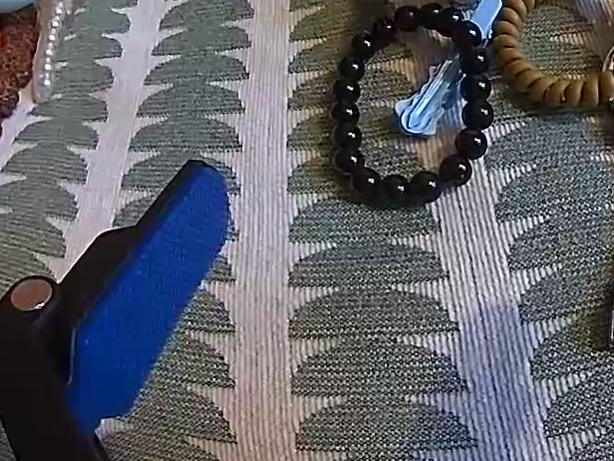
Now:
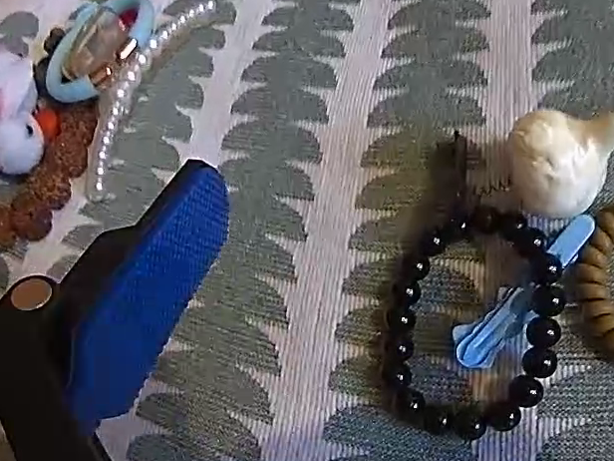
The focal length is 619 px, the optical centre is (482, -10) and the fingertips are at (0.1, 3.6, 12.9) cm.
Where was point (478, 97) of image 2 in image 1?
out of view
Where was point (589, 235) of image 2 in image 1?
[499, 10]
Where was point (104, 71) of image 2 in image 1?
out of view
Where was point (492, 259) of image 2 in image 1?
[419, 51]
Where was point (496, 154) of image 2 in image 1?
out of view
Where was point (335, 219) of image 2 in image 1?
[272, 55]
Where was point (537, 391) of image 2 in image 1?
[481, 141]
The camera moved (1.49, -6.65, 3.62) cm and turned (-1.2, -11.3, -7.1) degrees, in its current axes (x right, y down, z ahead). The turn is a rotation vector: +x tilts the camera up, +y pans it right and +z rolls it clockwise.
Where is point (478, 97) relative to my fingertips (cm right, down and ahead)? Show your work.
Match in image 1: out of view, so can't triangulate
Estimated depth ≈ 22.2 cm
Right of the camera = (x - centre x) × depth / focal length = (478 - 482) × 22.2 / 619 = -0.1 cm
Down from the camera = (y - centre y) × depth / focal length = (97 - (-10)) × 22.2 / 619 = 3.8 cm
From the fingertips = (right, down, depth) - fingertips = (-0.1, 3.8, 22.2) - (0.1, 3.6, 12.9) = (-0.2, 0.2, 9.3) cm
Would the fingertips close on that exact spot? no
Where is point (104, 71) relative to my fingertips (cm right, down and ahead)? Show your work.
Match in image 1: out of view, so can't triangulate
Estimated depth ≈ 21.6 cm
Right of the camera ≈ -15.4 cm
Down from the camera ≈ 3.3 cm
From the fingertips = (right, down, depth) - fingertips = (-15.4, 3.3, 21.6) - (0.1, 3.6, 12.9) = (-15.5, -0.3, 8.7) cm
Would the fingertips close on that exact spot? no
